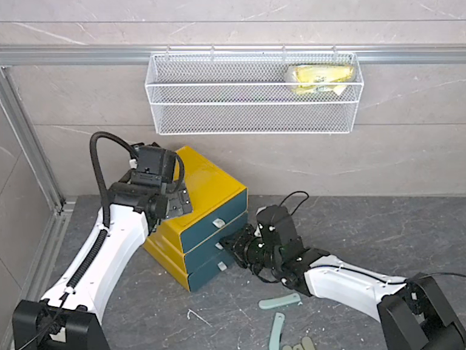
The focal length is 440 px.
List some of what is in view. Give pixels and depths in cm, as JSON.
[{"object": "yellow sponge in basket", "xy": [309, 79], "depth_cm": 86.5}, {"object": "mint knife vertical", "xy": [275, 336], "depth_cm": 96.2}, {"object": "mint knife", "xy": [271, 302], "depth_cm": 100.7}, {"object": "white wire mesh basket", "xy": [286, 93], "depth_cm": 91.2}]
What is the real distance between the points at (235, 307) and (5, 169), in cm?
63.6
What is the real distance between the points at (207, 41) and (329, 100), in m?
0.284
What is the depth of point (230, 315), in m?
1.004
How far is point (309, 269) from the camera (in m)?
0.739
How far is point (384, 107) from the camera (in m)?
1.050
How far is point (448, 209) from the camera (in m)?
1.212
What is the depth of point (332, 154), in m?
1.145
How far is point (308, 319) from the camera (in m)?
0.996
